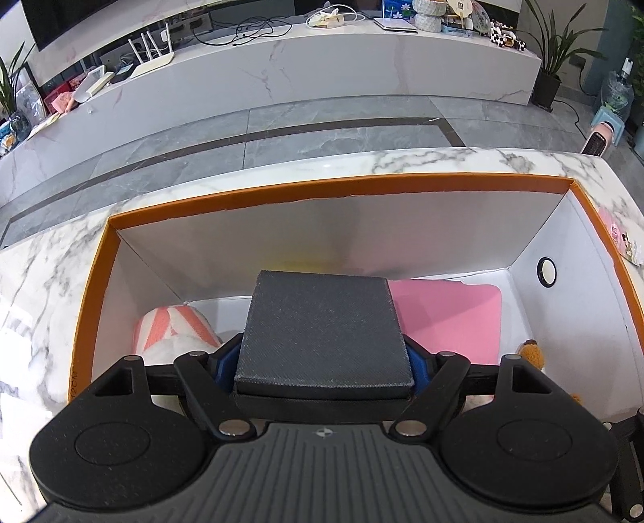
[request] Please tell me the depth of the point at (122,257) as seen from the camera. Report lengths in mm. Roughly is fine. Just the number.
[reply] 152
[request] What depth would a depth sensor at the camera report for the pink-striped plush, in mm? Roughly is fine. Just the number.
[reply] 140
[request] Where in the image do you see an orange-rimmed white box, and how far from the camera (in mm)?
[reply] (322,191), 144 mm
